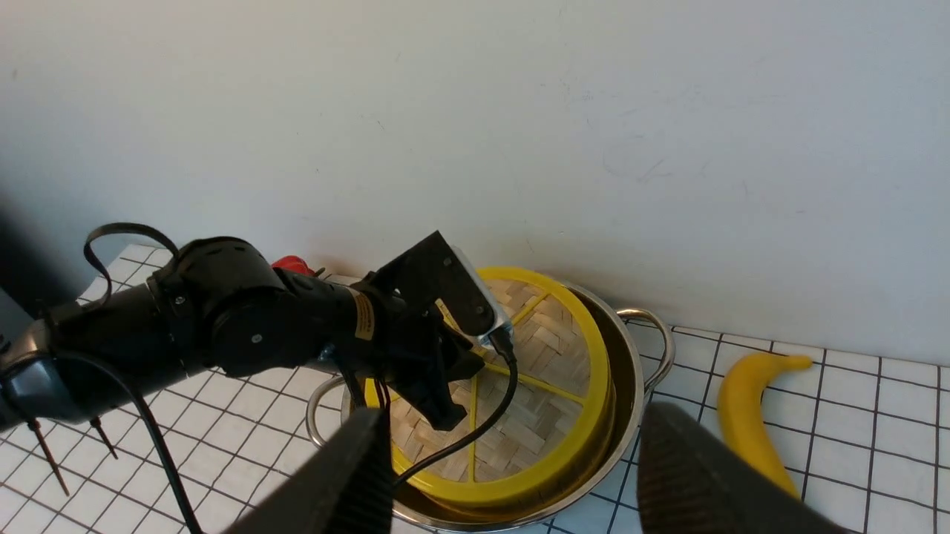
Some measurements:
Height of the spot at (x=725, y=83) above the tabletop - 28.7 centimetres
